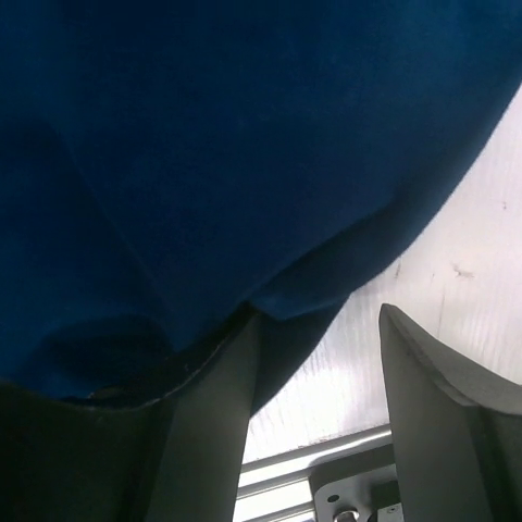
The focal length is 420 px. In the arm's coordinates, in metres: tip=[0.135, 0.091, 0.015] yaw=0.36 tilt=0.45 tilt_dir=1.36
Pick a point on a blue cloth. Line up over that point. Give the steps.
Blue cloth: pixel (185, 160)
Where the gripper would land: (317, 308)
Offset right in the image ≈ -0.037 m
Offset up in the image ≈ 0.055 m
Image right, in the arm's axes = (cos(yaw), sin(yaw)) = (cos(0.36), sin(0.36)) = (0.936, 0.352)
Image up, in the arm's axes = (-sin(yaw), cos(yaw)) = (-0.352, 0.936)
Move = offset right × image right + offset up × image up = -0.037 × (0.936, 0.352) + 0.055 × (-0.352, 0.936) = (-0.054, 0.038) m
Target = tip + move = (0.135, 0.091) + (-0.054, 0.038) = (0.081, 0.129) m
Length of the move = √((-0.054)² + 0.038²) = 0.066 m
Already lined up (within 0.02 m)? 0.066 ≥ 0.02, so no
